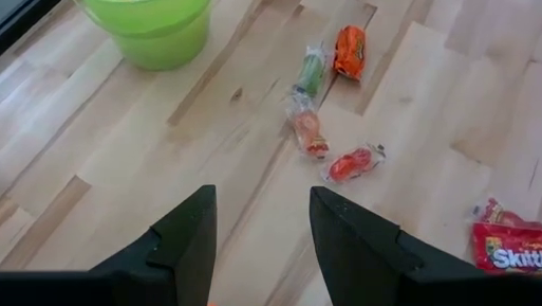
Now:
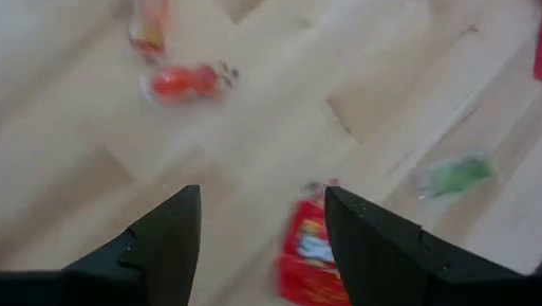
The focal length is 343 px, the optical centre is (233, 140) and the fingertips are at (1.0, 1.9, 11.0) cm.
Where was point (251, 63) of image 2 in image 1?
[384, 137]
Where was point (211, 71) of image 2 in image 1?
[366, 150]
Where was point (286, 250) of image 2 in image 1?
[478, 265]
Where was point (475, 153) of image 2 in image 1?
out of view
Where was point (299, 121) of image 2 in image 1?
[439, 166]
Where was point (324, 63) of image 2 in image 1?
[435, 121]
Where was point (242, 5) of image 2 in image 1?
[360, 103]
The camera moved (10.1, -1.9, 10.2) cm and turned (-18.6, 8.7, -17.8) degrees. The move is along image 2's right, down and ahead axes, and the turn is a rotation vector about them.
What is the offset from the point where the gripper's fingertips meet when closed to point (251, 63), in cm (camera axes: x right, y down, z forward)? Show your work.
Match in image 1: (384, 137)
Lens distortion: small
With the camera's turn undone = (384, 137) rotated by (18.6, -8.7, 17.8) degrees = (341, 65)
Shift in x = 341 - 251 = 90 px
Pixels from centre = 341 - 233 = 108 px
Depth = (focal length * move right - pixels from centre * move ahead) / shift = (343 * 10.1 - 108 * 10.2) / 90 = (3464.3 - 1101.6) / 90 = 2362.7 / 90 = 26.3 cm
Right of the camera = (x - centre x) * depth / focal length = (251 - 233) * 26.3 / 343 = 1.4 cm
Down from the camera = (y - centre y) * depth / focal length = (63 - 140) * 26.3 / 343 = -5.9 cm
From the fingertips = (right, down, depth) - fingertips = (1.4, -5.9, 26.3) - (1.0, 1.9, 11.0) = (0.4, -7.8, 15.3) cm
Between the fingers? no
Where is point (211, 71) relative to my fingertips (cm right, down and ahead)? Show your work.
Match in image 1: (366, 150)
Lens distortion: small
With the camera's turn undone = (366, 150) rotated by (18.6, -8.7, 17.8) degrees = (320, 72)
Shift in x = 320 - 211 = 109 px
Pixels from centre = 320 - 233 = 87 px
Depth = (focal length * move right - pixels from centre * move ahead) / shift = (343 * 10.1 - 87 * 10.2) / 109 = (3464.3 - 887.4) / 109 = 2576.9 / 109 = 23.6 cm
Right of the camera = (x - centre x) * depth / focal length = (211 - 233) * 23.6 / 343 = -1.5 cm
Down from the camera = (y - centre y) * depth / focal length = (71 - 140) * 23.6 / 343 = -4.7 cm
From the fingertips = (right, down, depth) - fingertips = (-1.5, -4.7, 23.6) - (1.0, 1.9, 11.0) = (-2.5, -6.6, 12.6) cm
Between the fingers? no
